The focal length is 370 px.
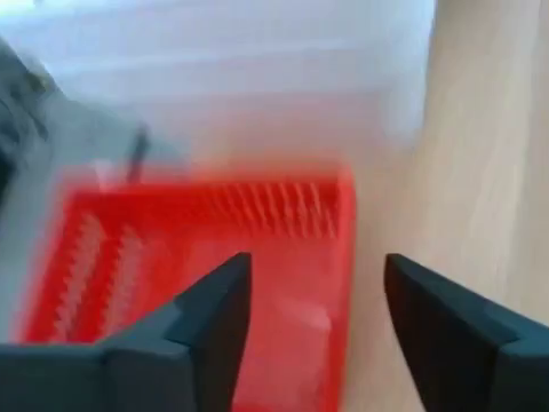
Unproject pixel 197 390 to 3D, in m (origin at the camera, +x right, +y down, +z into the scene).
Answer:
(-0.013, 0.031, 0.062)

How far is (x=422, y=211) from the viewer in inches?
12.57

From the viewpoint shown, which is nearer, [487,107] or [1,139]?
[487,107]

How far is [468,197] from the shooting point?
30.8 cm

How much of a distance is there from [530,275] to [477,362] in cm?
26.8

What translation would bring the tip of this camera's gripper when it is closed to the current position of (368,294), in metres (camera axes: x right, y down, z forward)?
(0.068, 0.056, 0.207)

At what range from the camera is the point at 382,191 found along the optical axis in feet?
1.11

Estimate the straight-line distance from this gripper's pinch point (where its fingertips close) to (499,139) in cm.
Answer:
28.4

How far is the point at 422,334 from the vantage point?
3.21 inches

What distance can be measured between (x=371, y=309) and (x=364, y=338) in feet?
0.08

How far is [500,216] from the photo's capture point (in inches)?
11.59

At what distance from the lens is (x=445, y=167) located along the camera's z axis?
0.32 m

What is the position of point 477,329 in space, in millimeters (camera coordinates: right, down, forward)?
(35, 21, 62)

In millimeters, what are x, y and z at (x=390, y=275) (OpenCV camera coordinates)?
(32, 19, 101)

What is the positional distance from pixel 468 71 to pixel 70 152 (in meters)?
2.04

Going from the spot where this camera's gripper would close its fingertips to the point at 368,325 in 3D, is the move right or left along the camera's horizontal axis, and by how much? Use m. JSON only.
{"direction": "right", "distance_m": 0.066}

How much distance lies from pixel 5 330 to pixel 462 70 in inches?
83.67

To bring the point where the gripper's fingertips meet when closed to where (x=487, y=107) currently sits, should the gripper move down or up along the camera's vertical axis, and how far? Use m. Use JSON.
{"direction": "up", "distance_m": 0.109}

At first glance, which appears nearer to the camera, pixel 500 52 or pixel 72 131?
pixel 500 52

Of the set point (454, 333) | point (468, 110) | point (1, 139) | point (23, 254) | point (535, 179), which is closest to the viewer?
point (454, 333)

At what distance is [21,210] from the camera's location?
1969mm

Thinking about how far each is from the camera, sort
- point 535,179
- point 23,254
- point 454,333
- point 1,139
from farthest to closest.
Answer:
point 1,139 → point 23,254 → point 535,179 → point 454,333

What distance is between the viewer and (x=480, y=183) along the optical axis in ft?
1.01

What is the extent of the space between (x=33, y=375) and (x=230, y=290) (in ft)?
0.16

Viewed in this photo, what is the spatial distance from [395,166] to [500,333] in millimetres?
297

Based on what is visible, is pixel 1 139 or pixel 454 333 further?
pixel 1 139

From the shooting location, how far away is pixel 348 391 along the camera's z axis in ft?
0.98
